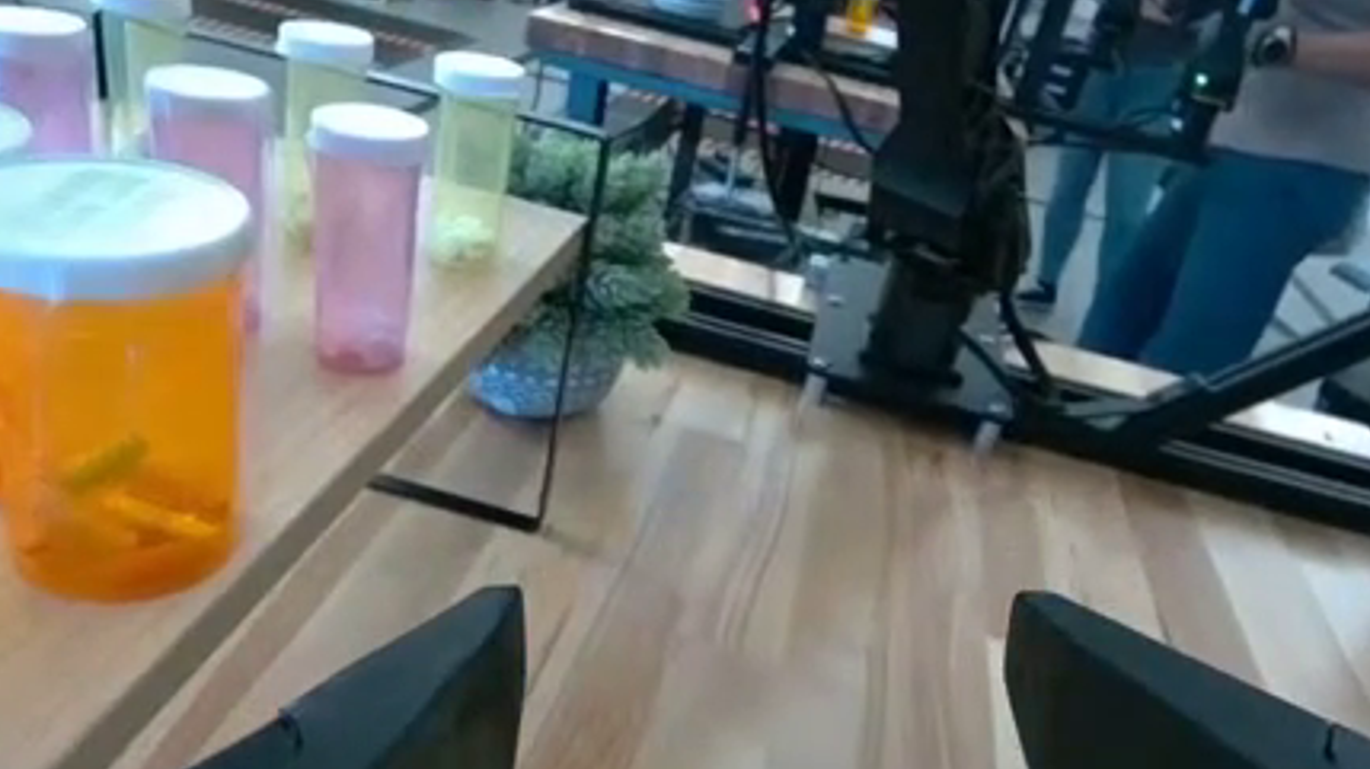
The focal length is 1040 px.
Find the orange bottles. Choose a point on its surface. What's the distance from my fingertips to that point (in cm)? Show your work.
Where the fingertips would meet: pixel (789, 643), depth ≈ 11.0 cm
Orange bottles: pixel (97, 358), depth ≈ 15.6 cm
Ahead = object depth − fingertip depth = 15.6 − 11.0 = 4.6 cm
Right of the fingertips ≈ -10.1 cm
Down from the fingertips ≈ -3.5 cm
Total distance = √(ahead² + right² + down²) = √(4.6² + (-10.1)² + (-3.5)²) = 11.6 cm
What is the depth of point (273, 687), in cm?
36.4
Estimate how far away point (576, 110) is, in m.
1.551
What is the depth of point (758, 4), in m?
1.618
